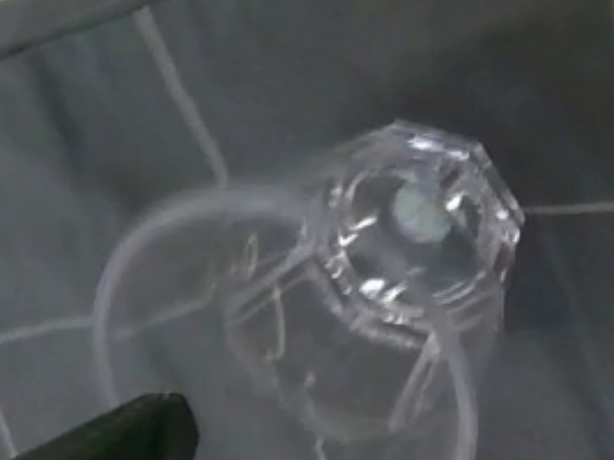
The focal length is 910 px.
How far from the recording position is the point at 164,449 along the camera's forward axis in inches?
5.86

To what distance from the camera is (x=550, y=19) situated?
0.16 metres

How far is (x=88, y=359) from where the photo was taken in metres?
0.24

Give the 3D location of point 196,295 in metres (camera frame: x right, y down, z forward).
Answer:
(-0.025, 0.016, 0.221)

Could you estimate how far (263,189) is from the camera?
0.667ft

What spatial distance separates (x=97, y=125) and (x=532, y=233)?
0.10 m

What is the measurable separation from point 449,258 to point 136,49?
80 mm

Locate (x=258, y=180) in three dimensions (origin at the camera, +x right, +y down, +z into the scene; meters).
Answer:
(-0.010, -0.010, 0.203)

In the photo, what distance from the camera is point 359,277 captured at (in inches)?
7.89

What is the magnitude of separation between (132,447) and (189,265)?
3.39 inches

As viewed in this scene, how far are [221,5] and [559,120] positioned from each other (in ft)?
0.24

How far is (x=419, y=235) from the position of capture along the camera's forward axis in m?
0.19

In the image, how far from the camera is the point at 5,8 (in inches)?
8.46

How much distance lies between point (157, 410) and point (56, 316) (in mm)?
99

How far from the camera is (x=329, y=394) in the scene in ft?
0.71

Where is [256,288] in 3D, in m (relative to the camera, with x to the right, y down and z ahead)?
(-0.011, 0.014, 0.214)

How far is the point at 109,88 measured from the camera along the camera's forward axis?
0.21m

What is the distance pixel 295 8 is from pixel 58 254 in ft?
0.29
